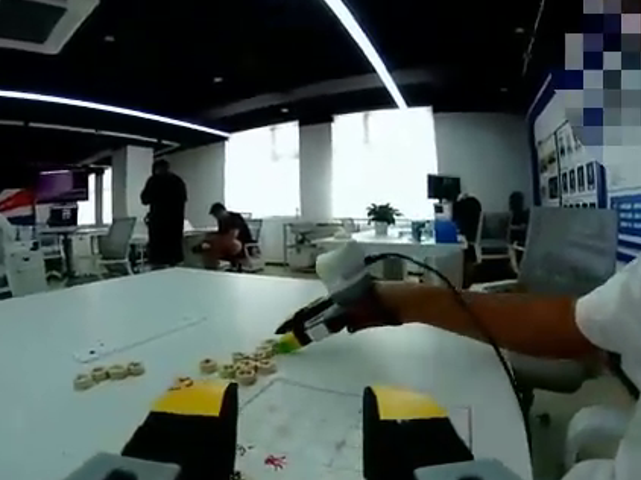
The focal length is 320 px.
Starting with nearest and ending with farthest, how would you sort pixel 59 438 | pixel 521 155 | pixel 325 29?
pixel 59 438, pixel 325 29, pixel 521 155

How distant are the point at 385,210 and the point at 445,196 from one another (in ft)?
4.80

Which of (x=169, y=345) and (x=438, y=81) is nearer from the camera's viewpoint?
(x=169, y=345)

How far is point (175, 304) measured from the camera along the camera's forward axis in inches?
28.40

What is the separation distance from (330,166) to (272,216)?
1.28m

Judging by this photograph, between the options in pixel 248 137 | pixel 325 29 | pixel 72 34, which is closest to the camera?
pixel 72 34

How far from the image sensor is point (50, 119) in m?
3.53

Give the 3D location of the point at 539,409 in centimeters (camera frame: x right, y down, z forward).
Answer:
(110.9, 82.2, 114.7)

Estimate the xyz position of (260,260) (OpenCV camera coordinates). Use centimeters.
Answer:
(-79.3, 27.4, 421.0)

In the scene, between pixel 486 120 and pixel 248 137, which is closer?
pixel 486 120

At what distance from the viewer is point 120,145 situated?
543.2cm

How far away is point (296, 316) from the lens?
0.53 meters

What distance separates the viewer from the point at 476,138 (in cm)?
417.6

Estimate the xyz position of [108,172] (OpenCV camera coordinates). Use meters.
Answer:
(-4.523, -1.481, 5.705)

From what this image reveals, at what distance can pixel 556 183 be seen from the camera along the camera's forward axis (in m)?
2.84

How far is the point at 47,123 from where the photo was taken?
3.59m

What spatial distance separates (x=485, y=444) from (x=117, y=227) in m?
2.84

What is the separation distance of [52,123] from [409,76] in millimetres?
5521

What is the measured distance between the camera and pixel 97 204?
555.4 cm

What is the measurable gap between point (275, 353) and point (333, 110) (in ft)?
16.37

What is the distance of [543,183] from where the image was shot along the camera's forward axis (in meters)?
3.37

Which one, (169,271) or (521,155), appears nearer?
(169,271)

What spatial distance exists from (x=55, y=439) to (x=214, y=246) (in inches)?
143.61
